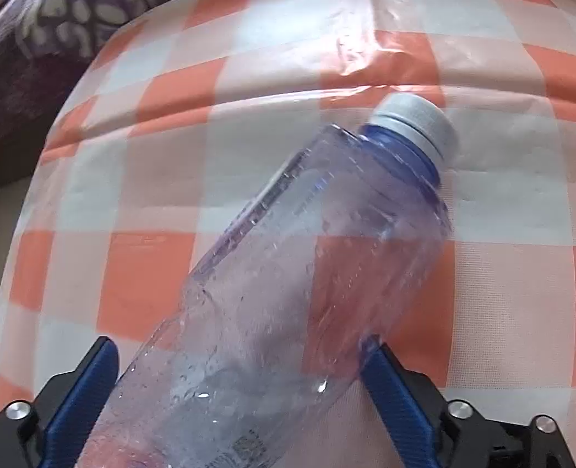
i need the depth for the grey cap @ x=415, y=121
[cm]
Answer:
10cm
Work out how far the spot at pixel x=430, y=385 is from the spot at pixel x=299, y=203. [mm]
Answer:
65mm
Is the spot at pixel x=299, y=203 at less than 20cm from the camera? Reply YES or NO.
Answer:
YES
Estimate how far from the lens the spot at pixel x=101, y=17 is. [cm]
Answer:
29cm
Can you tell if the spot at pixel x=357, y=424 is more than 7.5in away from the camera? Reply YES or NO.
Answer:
NO
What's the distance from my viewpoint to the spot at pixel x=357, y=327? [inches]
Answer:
4in
